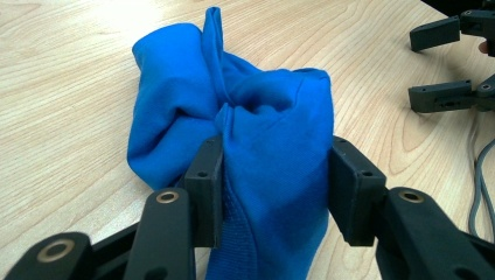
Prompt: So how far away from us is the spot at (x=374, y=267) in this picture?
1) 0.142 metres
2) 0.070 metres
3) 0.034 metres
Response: 1

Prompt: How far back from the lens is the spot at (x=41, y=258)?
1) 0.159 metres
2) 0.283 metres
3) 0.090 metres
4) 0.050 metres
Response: 4

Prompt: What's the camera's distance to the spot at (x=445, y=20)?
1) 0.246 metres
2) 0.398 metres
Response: 1

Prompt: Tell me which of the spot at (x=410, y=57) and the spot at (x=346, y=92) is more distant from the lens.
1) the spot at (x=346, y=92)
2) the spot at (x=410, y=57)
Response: 2

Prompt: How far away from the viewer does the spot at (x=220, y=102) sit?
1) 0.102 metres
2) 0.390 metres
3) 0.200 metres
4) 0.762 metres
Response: 1

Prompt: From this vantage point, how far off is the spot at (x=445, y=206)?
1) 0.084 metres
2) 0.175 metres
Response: 2

